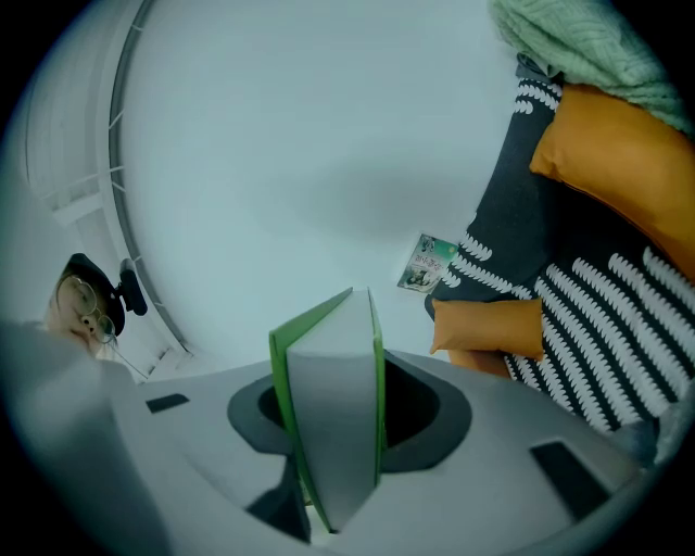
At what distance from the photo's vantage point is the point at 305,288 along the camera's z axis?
0.694 meters

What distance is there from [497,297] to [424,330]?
38.2 centimetres

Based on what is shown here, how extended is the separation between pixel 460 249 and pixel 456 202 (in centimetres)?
15.1

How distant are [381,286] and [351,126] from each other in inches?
21.08

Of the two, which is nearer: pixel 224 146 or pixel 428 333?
pixel 224 146

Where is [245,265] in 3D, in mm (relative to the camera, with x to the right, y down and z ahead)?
(-471, -41, 678)

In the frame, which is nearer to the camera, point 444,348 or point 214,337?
point 444,348

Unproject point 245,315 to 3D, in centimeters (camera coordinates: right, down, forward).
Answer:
(-61.8, 24.6, 87.5)

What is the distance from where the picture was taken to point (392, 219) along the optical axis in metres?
0.486

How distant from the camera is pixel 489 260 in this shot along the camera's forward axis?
0.425 m

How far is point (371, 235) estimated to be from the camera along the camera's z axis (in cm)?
52.3

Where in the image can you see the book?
(327, 413)

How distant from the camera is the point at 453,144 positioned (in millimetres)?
338

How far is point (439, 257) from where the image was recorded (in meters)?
0.514

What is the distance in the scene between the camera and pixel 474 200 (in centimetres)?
40.5

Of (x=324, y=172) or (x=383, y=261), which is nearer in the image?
(x=324, y=172)

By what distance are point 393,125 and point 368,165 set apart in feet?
0.432

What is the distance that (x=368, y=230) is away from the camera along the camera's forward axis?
1.695ft
